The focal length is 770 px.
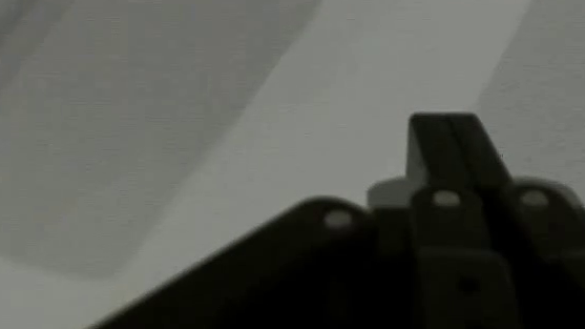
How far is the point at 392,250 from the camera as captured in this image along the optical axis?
4.90 inches

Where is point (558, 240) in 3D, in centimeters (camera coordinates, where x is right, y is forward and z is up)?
(4.0, 11.6, -1.1)

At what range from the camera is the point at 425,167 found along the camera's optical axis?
145 millimetres

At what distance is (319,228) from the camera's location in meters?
0.118

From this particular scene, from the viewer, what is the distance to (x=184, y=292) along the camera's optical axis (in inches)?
4.12

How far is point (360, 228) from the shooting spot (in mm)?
119

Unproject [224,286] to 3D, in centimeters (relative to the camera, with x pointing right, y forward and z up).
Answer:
(-0.9, 10.5, -1.6)

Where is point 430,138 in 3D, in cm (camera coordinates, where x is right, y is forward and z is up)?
(2.7, 15.4, 0.5)

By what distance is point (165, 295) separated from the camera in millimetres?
104

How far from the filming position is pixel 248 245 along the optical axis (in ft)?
0.376

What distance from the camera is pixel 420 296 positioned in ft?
0.319

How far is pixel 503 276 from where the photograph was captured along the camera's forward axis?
10.1cm
